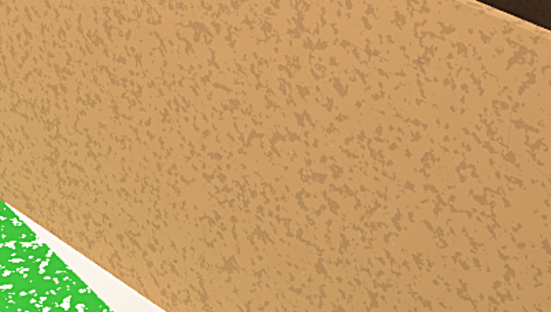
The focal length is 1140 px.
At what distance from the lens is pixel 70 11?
406mm

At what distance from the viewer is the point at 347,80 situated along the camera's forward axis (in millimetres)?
325

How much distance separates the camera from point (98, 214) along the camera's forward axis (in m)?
0.444

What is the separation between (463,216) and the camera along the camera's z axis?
1.031 feet

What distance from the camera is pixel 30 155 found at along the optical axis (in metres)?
0.462

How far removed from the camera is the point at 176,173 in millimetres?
399

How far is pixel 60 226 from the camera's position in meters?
0.467
